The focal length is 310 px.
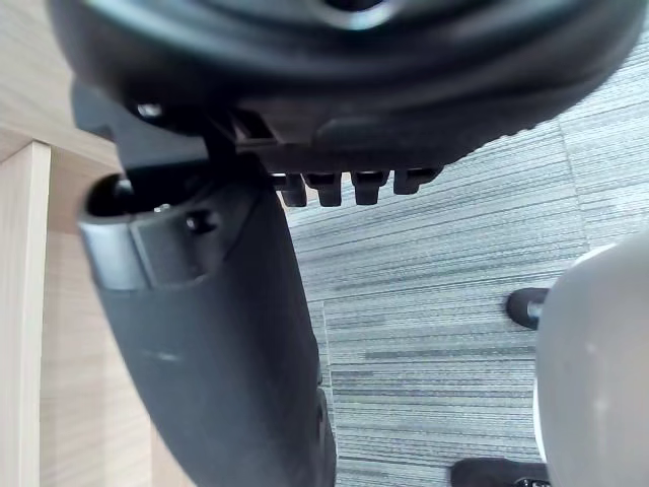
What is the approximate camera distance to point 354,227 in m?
0.66

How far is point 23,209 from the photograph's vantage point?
33.2 centimetres

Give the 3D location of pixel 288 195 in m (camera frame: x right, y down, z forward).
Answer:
(-0.015, -0.019, 0.110)

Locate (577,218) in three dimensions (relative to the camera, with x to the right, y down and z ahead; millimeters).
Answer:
(402, -48, 500)

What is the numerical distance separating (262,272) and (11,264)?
429 mm

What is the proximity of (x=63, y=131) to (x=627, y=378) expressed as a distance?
51.3 cm

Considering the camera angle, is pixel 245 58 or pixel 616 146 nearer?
pixel 245 58

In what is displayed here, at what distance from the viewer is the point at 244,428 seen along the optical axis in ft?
0.21

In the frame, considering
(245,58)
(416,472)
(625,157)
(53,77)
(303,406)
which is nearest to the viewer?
(245,58)

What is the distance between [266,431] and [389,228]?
1.920ft

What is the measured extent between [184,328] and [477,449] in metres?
0.64

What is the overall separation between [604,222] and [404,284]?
33.4 centimetres

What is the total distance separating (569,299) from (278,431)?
0.20 metres

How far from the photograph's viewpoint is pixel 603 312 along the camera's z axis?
0.17 m

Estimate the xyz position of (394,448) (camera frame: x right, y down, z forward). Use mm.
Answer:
(121, 380, 581)

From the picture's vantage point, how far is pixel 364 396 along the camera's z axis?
2.021ft

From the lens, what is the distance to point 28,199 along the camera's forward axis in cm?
33.1

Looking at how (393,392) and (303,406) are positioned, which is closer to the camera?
(303,406)

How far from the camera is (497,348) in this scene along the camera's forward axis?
0.53 metres

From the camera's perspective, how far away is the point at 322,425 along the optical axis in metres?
0.09

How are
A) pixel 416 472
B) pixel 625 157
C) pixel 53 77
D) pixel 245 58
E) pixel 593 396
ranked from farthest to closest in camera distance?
pixel 416 472, pixel 625 157, pixel 53 77, pixel 593 396, pixel 245 58

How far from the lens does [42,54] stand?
0.25 metres

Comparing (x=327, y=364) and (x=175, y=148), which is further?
(x=327, y=364)
